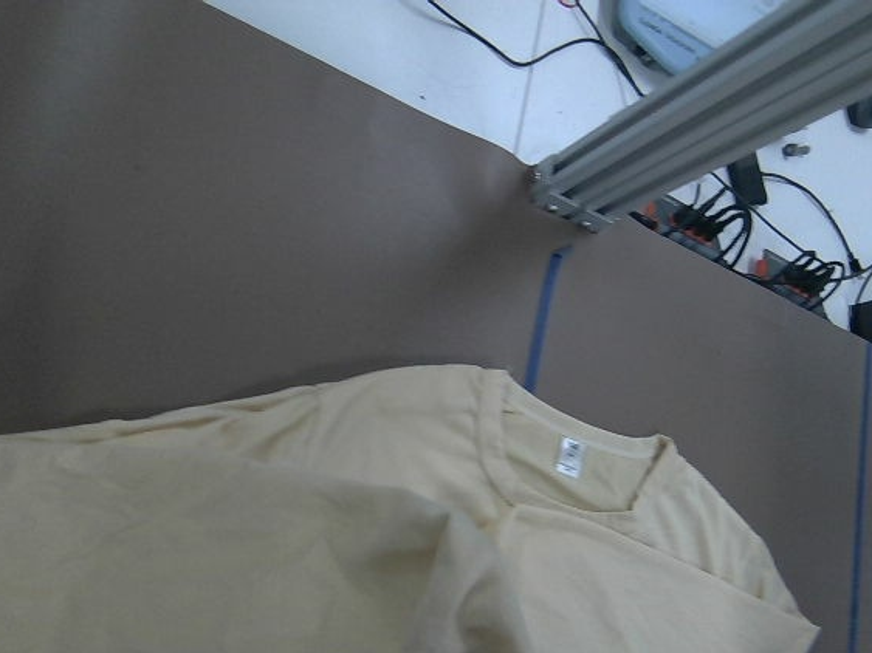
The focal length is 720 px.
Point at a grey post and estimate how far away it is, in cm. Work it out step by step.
Position in the image: (724, 93)
Edges: (726, 44), (773, 142)
Span in pixels = √((773 − 726)² + (142 − 44)²) = 109 px
Physical span ≈ 6.3 cm
Depth = focal length × physical span / span in pixels = 720 × 6.3 / 109 = 41.6 cm
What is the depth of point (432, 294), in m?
0.48
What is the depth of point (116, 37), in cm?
39.8
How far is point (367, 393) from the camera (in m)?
0.44
